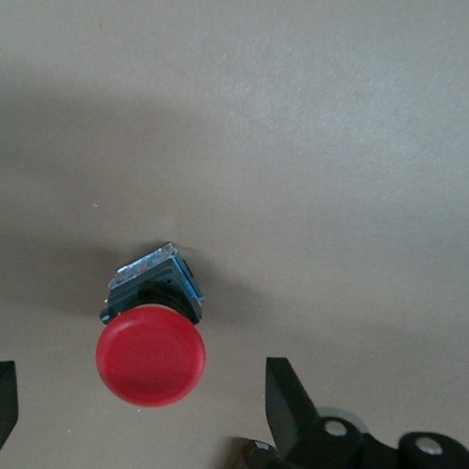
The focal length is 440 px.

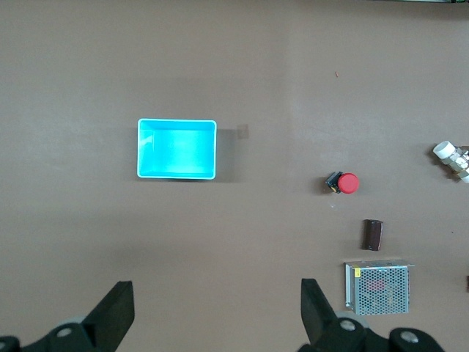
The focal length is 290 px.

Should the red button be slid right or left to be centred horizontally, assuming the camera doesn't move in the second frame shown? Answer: left
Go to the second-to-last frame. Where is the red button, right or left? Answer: left
